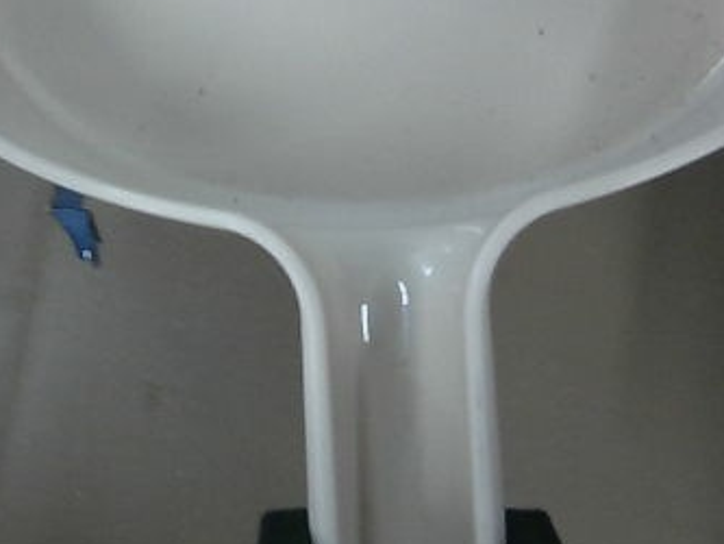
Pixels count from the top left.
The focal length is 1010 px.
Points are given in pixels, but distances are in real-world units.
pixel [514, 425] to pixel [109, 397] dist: 11.6 cm.
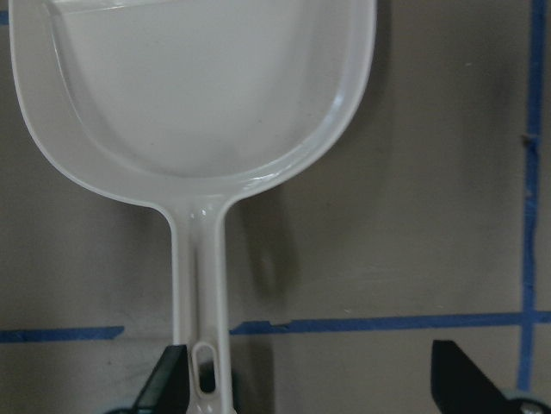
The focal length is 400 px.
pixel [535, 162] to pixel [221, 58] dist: 23.4 cm.
